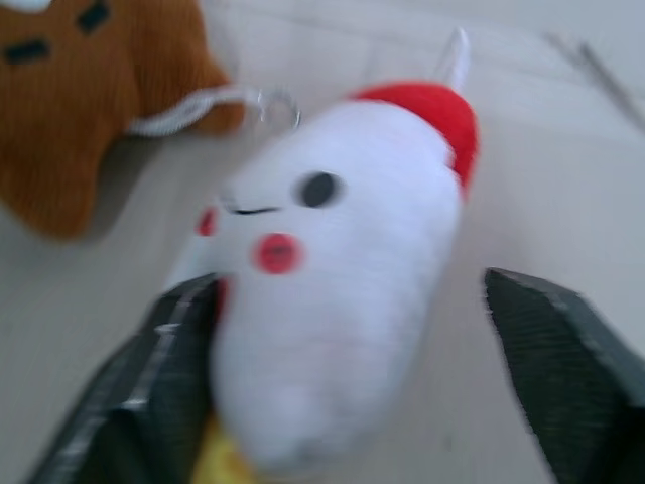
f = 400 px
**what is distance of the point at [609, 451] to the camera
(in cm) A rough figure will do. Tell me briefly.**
Roughly 6 cm.

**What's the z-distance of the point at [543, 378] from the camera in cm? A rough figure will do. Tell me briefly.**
8 cm or so.

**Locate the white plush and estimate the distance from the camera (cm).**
[333, 304], 8 cm

